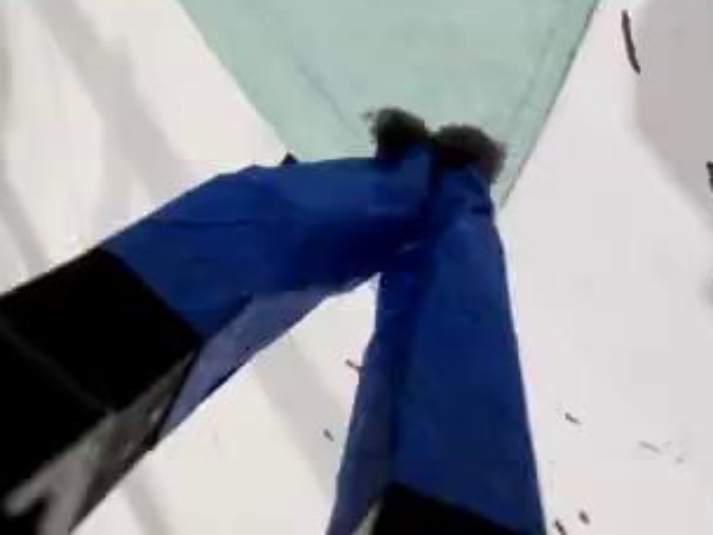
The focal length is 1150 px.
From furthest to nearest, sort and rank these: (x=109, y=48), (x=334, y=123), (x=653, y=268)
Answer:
(x=109, y=48), (x=334, y=123), (x=653, y=268)

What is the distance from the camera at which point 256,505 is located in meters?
0.360

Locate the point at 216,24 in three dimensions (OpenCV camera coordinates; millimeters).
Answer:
(-38, -66, 313)

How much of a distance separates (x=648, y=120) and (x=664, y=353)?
40 millimetres

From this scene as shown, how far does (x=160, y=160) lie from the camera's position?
0.369m

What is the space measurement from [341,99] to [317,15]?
21 millimetres

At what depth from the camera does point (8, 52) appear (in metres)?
0.494

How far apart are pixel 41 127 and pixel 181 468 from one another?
0.520ft

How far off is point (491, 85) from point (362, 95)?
4.7 centimetres

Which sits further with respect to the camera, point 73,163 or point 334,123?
point 73,163

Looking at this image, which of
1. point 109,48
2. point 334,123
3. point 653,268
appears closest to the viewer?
point 653,268

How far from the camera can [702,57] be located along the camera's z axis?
174mm

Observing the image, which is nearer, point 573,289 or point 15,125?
point 573,289

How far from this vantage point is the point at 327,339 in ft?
0.981

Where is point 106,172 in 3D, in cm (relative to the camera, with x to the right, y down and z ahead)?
(-9.0, -3.4, 41.8)

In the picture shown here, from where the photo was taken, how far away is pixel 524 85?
0.695 ft

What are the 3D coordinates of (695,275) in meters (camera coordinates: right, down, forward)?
(0.055, 0.001, 0.186)

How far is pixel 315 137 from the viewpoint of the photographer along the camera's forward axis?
0.928 ft

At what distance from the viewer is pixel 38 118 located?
1.563 feet

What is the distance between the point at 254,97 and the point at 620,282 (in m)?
0.136

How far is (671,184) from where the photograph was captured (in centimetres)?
18.5

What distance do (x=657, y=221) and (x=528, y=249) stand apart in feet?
0.116

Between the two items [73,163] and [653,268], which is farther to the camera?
[73,163]
